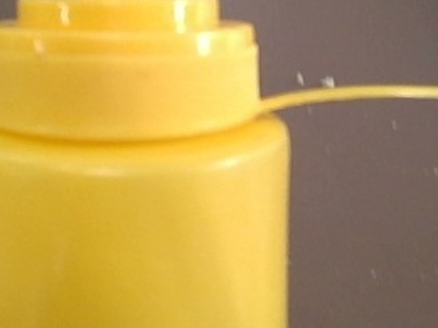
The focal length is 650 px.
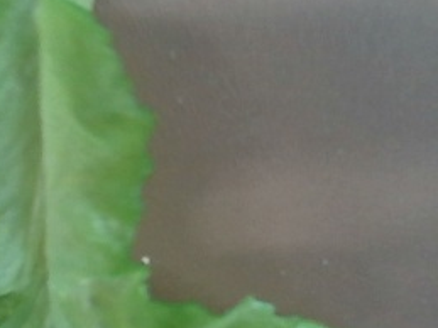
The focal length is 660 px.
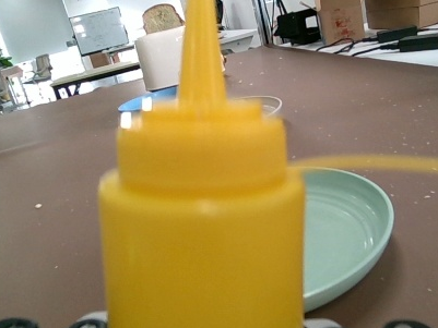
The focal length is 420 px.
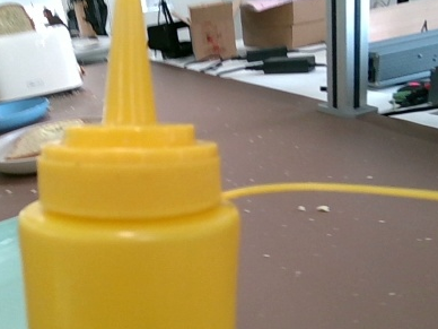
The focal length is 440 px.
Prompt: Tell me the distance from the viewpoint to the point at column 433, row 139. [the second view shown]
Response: 14.8 centimetres

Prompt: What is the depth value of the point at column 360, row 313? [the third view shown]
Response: 24.9 centimetres

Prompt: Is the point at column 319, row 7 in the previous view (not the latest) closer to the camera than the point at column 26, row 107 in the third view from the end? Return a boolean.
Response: false

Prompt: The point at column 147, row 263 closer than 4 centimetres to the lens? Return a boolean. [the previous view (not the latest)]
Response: false

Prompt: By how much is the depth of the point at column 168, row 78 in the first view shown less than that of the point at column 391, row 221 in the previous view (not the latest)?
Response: 20.1 centimetres

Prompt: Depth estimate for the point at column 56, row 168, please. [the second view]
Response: 12.1 centimetres

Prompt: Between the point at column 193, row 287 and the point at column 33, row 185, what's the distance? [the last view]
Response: 48.1 centimetres

